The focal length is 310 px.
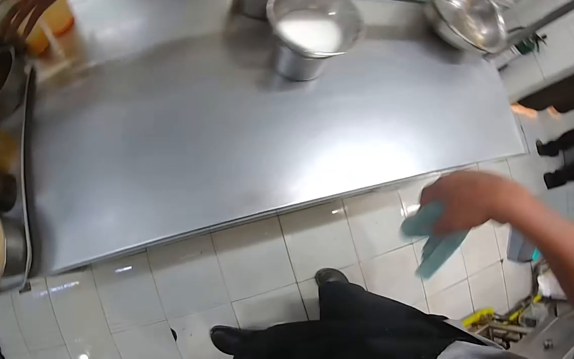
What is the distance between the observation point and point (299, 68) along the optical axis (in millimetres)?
546

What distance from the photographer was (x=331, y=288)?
0.863 metres

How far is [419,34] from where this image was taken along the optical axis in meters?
0.680

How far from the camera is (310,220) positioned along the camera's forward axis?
1.330 meters

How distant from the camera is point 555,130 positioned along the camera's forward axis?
176.6 centimetres

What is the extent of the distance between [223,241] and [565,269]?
1.150 meters

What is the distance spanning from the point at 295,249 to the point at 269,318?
309mm

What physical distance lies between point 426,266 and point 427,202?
10.7 centimetres

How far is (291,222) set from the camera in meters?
1.315

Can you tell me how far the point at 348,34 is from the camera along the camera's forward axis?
0.464 meters

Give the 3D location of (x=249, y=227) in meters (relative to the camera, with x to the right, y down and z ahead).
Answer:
(-0.157, 0.189, 1.260)

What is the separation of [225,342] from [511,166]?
6.207 ft

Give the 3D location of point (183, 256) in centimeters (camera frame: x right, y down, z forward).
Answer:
(-43.5, 29.7, 120.1)

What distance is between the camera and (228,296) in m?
1.178

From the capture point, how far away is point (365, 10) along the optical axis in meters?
0.672

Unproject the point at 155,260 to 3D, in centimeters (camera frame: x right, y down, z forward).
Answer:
(-55.0, 30.6, 116.2)

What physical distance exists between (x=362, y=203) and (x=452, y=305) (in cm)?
74.3
